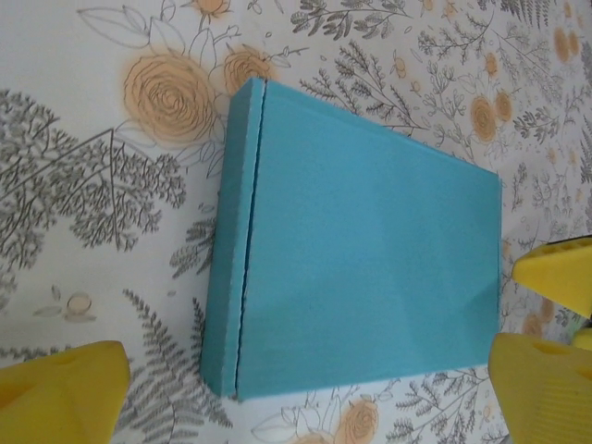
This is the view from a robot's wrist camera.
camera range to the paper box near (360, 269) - 174 mm
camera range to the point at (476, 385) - 276 mm
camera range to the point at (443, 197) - 215 mm
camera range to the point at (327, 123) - 167 mm
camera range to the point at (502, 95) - 326 mm
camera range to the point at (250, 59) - 179 mm
